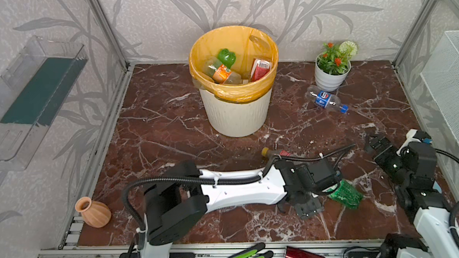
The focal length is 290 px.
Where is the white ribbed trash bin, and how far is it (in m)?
(228, 118), 0.904 m
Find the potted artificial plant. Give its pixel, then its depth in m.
(333, 65), 1.036 m
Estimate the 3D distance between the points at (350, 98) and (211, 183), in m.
0.789
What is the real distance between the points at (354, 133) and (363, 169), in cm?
13.8
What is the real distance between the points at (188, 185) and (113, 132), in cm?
64.2
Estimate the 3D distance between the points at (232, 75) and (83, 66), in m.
0.427
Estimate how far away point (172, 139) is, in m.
1.000
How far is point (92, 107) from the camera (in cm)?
104.3
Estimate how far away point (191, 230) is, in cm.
81.6
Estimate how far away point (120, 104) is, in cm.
111.5
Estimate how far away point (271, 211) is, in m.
0.846
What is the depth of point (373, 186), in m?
0.898
